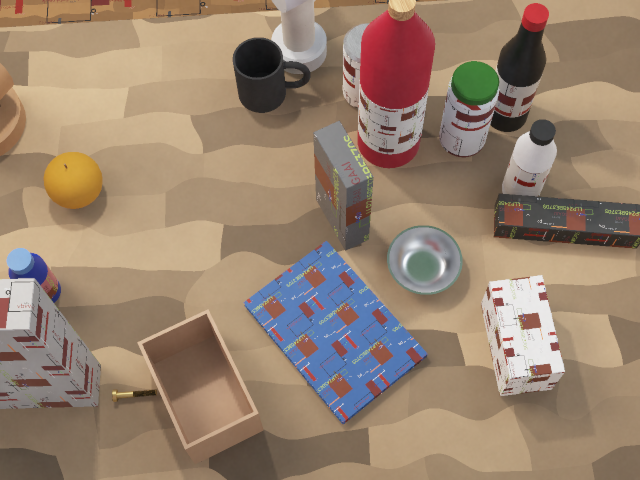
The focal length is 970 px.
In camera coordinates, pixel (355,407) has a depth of 1.20 m.
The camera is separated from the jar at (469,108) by 1.24 m.
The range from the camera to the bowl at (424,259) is 1.29 m.
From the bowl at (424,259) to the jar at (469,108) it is 0.21 m.
